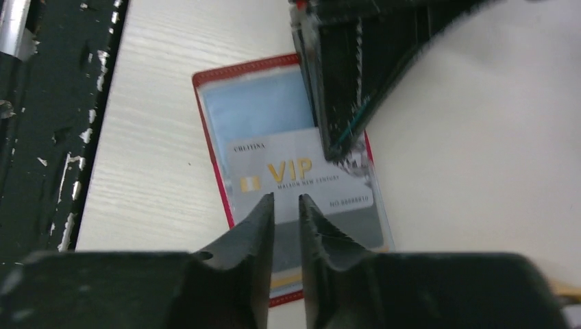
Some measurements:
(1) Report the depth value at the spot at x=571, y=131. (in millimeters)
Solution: 227 millimeters
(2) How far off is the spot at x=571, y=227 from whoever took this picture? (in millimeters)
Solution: 229 millimeters
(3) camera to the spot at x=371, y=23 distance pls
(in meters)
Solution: 0.15 meters
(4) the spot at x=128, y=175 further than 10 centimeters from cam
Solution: yes
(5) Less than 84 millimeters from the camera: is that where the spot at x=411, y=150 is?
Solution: no
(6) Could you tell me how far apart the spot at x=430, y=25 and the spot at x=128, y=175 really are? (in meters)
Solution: 0.19 meters
